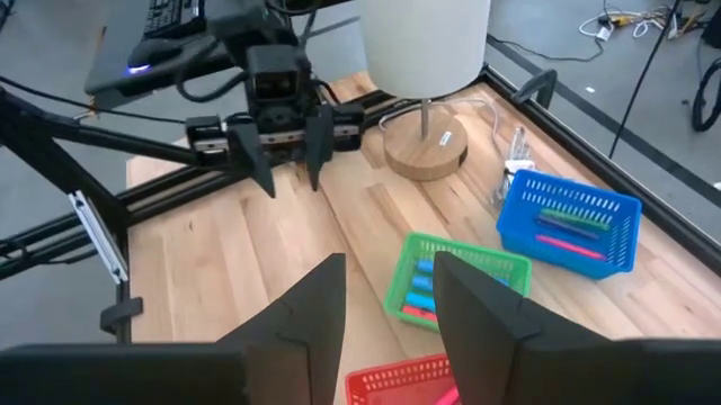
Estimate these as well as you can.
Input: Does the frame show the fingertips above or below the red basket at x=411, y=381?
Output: The fingertips appear above the red basket at x=411, y=381 in the frame.
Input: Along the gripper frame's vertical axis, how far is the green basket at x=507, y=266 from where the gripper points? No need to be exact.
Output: The up/down move of the end effector in its own frame that lines it up with the green basket at x=507, y=266 is 18 centimeters down.
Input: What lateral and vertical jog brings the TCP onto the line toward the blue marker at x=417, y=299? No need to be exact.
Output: Translate 7 centimeters to the right and 22 centimeters down.
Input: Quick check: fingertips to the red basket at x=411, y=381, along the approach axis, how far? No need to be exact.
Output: I'd say 22 centimeters.
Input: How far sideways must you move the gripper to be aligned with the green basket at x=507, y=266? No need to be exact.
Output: Just about 18 centimeters to the right.
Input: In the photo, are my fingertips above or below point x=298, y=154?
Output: In the photo, the fingertips are below point x=298, y=154.
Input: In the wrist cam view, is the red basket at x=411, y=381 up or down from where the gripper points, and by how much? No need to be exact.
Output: Approximately 28 centimeters down.
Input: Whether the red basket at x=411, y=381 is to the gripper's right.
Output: Yes
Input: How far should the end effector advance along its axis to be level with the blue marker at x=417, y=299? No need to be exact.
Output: 30 centimeters more.
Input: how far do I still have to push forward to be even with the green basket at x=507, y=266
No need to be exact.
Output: It's 30 centimeters.
